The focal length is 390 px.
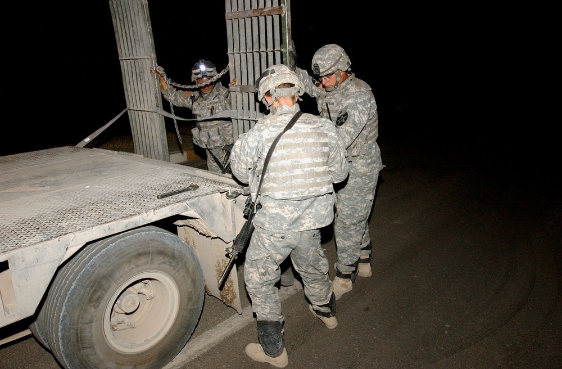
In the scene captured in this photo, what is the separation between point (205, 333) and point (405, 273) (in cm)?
221

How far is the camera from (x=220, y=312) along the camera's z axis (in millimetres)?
3572

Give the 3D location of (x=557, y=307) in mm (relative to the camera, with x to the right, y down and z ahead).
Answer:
(2535, 1127, 3562)

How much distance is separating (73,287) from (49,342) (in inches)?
15.8

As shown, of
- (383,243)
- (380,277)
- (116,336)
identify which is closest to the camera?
(116,336)

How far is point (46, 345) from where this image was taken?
2.36m

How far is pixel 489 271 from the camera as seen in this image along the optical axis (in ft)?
13.8

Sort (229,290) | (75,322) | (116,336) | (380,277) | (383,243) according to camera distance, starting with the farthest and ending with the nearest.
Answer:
(383,243) > (380,277) > (229,290) > (116,336) > (75,322)

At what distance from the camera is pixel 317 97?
4.00 m

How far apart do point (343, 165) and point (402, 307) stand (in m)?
1.61

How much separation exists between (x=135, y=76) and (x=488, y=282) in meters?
4.85

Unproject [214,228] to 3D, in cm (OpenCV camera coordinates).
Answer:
(-48, 32, 281)

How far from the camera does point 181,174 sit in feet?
11.2

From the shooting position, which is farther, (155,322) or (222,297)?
(222,297)

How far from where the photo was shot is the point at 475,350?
9.89 feet

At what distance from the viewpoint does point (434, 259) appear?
4477mm

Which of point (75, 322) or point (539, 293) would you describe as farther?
point (539, 293)

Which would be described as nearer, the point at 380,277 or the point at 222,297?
the point at 222,297

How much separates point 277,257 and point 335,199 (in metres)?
0.62

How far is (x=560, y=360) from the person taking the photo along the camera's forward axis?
291 centimetres

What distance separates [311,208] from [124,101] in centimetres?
1847

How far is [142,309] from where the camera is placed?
2.75 m

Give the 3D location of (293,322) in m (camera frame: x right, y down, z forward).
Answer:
(0.11, 1.22, 3.43)
